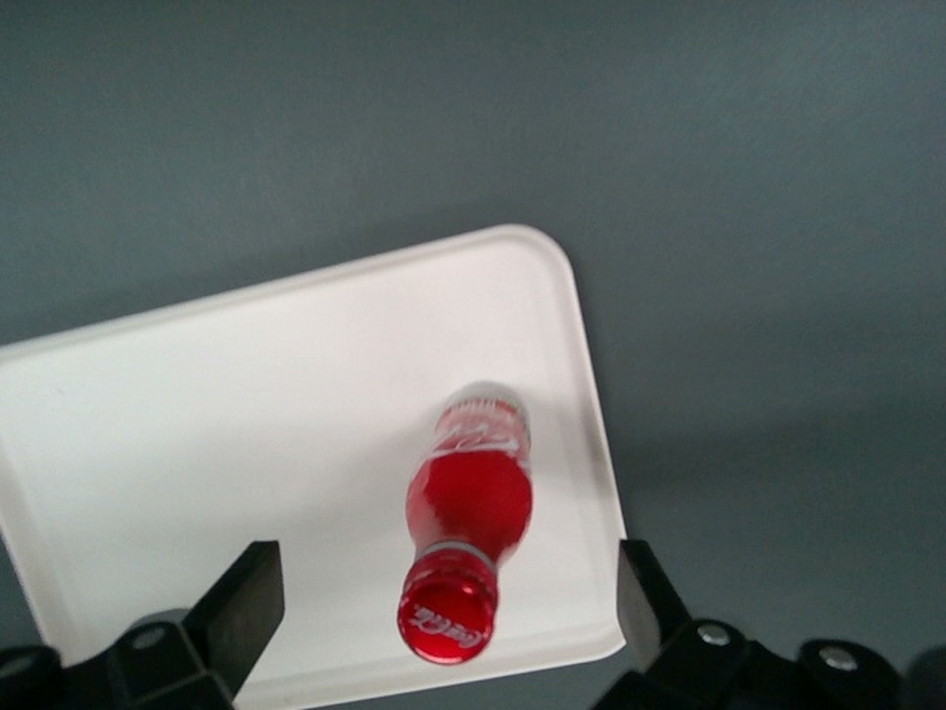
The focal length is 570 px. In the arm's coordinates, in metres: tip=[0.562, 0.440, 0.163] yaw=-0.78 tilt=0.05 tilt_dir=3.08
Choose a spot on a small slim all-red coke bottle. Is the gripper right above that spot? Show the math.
Small slim all-red coke bottle: pixel (461, 555)
Spot straight below the gripper: (462, 461)
Error right in the picture ≈ 0.003 m
Error up in the picture ≈ -0.012 m
Picture right, in the arm's axes = (cos(yaw), sin(yaw)) = (cos(-0.78), sin(-0.78)) = (0.711, -0.703)
Picture up, in the arm's axes = (-sin(yaw), cos(yaw)) = (0.703, 0.711)
Move = error right × picture right + error up × picture up = 0.003 × (0.711, -0.703) + (-0.012) × (0.703, 0.711) = (-0.006, -0.011) m
Target = tip + move = (0.562, 0.440) + (-0.006, -0.011) = (0.556, 0.429) m
Length of the move = √((-0.006)² + (-0.011)²) = 0.013 m
Lined up (within 0.02 m)? 0.013 < 0.02, so yes
